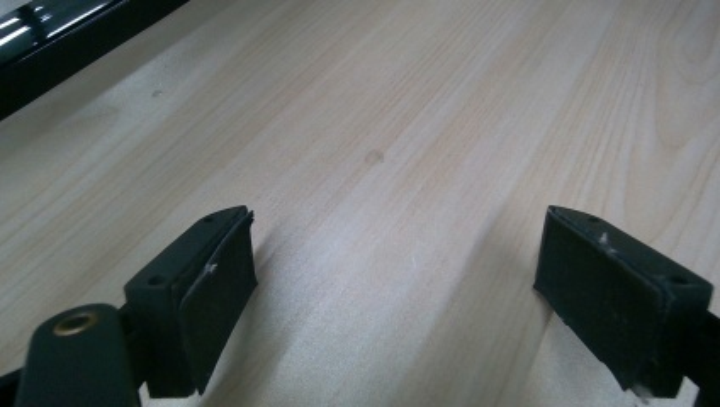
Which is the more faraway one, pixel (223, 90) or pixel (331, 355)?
Pixel (223, 90)

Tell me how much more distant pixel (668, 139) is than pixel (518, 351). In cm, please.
~3.3 centimeters

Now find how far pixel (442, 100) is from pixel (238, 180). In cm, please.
~7.7 centimeters

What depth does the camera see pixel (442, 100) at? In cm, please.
~13.4 centimeters

